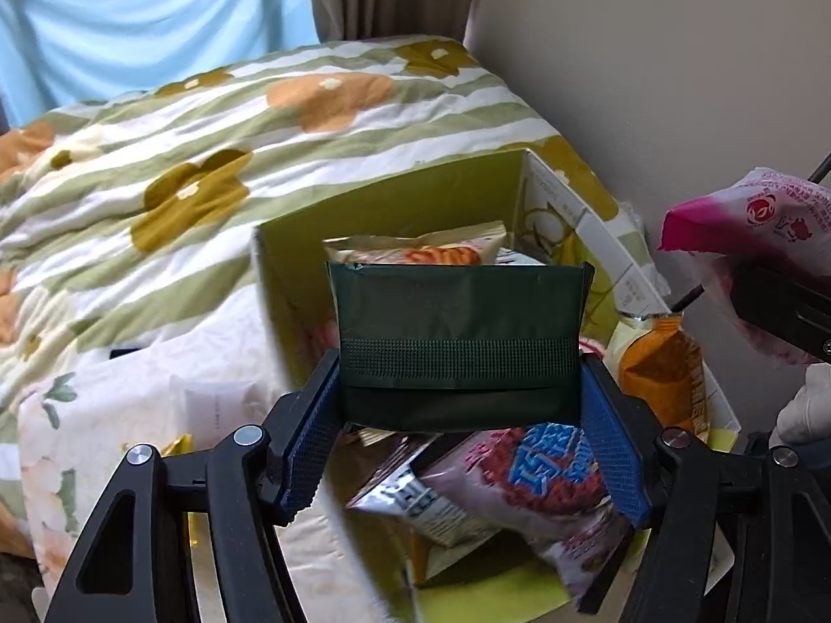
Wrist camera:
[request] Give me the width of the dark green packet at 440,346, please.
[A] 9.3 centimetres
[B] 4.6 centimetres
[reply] [B] 4.6 centimetres
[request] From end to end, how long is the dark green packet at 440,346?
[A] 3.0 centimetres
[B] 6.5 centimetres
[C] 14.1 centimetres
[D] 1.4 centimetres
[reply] [B] 6.5 centimetres
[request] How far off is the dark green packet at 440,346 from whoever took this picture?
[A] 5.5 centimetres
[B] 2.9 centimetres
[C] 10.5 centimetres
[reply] [C] 10.5 centimetres
